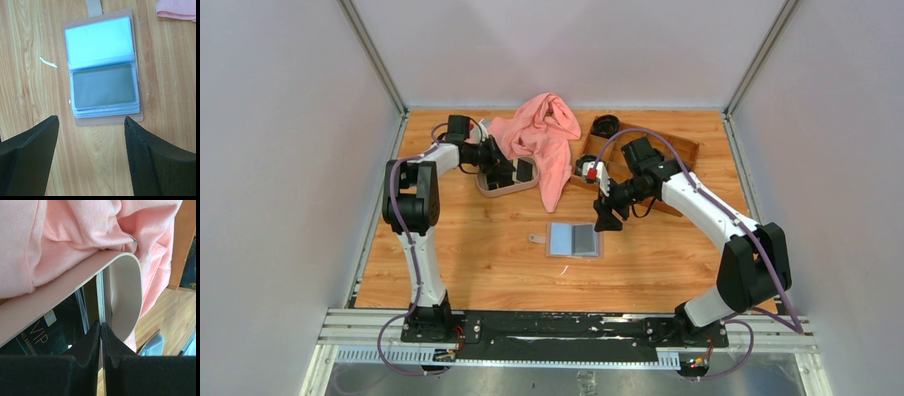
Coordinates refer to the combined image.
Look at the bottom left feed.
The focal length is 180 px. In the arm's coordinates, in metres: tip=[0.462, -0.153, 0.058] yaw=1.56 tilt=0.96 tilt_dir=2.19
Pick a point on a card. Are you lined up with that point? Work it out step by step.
Card: at (100, 302)
Spot straight below the gripper: (86, 315)
Gap right in the picture ≈ 0.019 m
Gap up in the picture ≈ 0.007 m
Picture right, in the arm's axes = (cos(yaw), sin(yaw)) = (cos(1.56), sin(1.56)) = (0.011, 1.000)
Picture up, in the arm's axes = (-sin(yaw), cos(yaw)) = (-1.000, 0.011)
Move = gap right × picture right + gap up × picture up = 0.019 × (0.011, 1.000) + 0.007 × (-1.000, 0.011) = (-0.007, 0.019) m
Goal = tip + move = (0.462, -0.153) + (-0.007, 0.019) = (0.455, -0.134) m
Distance to move = √((-0.007)² + 0.019²) = 0.02025 m
Lined up (within 0.02 m)? 0.02025 ≥ 0.02, so no
